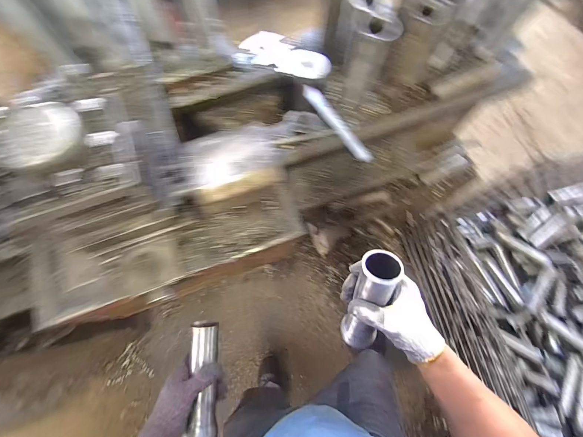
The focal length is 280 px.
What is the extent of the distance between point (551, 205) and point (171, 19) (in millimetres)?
1371

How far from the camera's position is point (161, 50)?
1.937ft

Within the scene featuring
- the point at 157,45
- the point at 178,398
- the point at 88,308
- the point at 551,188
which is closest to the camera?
the point at 178,398

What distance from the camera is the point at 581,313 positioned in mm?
1019

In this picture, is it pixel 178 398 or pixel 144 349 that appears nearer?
pixel 178 398

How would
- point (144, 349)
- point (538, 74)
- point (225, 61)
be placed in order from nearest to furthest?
point (225, 61)
point (144, 349)
point (538, 74)

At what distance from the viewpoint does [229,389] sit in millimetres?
1234

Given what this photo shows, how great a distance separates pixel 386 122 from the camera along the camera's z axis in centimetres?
63.6

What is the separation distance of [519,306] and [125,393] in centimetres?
161.3

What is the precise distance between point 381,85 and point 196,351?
0.634m

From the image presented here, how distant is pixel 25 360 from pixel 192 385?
120.3 centimetres

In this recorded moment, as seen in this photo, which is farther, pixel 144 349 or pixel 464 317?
pixel 144 349

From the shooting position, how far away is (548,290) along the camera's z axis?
1059 millimetres

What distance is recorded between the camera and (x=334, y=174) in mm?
683

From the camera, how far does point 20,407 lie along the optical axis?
3.777 ft

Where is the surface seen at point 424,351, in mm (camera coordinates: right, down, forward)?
(172, 171, 367)

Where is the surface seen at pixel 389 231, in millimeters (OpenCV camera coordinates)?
(456, 59, 1321)

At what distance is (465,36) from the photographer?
59.1 cm

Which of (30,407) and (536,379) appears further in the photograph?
(30,407)

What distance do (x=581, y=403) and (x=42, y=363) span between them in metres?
1.985

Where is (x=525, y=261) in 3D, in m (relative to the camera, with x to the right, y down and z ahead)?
(0.905, 0.168, 1.099)

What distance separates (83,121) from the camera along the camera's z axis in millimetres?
352

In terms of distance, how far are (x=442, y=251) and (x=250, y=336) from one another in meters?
0.894
